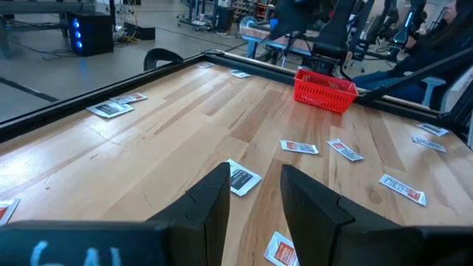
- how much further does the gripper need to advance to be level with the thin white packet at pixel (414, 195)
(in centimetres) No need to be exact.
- around 21 centimetres
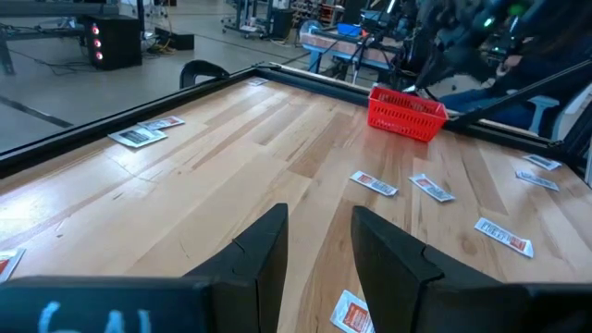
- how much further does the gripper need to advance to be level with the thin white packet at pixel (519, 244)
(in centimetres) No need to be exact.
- around 21 centimetres
